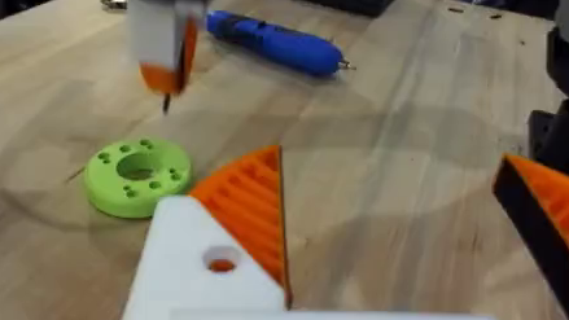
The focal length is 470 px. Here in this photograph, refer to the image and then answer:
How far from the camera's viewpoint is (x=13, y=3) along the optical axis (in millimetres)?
2413

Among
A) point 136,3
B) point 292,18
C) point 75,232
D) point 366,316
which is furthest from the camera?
point 292,18

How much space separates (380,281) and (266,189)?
21.9 cm

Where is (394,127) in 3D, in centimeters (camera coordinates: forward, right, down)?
(52.4, 12.2, -3.6)

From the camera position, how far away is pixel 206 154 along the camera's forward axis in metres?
0.45

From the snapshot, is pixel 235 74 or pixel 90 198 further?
pixel 235 74

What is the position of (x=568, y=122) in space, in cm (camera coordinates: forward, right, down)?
(43.6, 26.1, -3.5)

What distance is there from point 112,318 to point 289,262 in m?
0.13

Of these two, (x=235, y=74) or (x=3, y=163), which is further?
(x=235, y=74)

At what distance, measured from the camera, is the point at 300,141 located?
0.48 meters

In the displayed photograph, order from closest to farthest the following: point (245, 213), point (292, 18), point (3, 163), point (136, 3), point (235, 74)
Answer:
point (245, 213)
point (136, 3)
point (3, 163)
point (235, 74)
point (292, 18)

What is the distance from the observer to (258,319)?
0.342 feet

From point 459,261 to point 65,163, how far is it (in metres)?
0.35

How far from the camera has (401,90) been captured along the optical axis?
0.59 m

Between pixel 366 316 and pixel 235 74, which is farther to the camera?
pixel 235 74

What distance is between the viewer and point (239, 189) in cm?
16.6

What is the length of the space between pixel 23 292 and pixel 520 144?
1.615 feet

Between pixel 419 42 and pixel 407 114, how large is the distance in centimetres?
22.3

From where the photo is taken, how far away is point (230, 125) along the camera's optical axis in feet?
1.63

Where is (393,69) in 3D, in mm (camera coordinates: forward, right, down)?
(638, 148, -123)

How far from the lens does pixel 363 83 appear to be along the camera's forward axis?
0.60 m

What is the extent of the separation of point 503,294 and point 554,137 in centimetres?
18.5

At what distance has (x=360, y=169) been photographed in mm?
459
